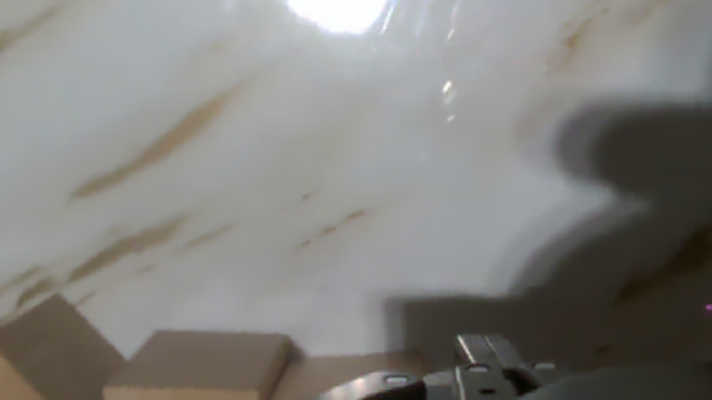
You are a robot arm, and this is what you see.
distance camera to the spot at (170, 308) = 28.6 cm
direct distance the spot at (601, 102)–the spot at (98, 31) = 17.3 cm
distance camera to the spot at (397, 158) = 26.7 cm
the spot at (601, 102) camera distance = 25.5 cm
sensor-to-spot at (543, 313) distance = 27.0 cm
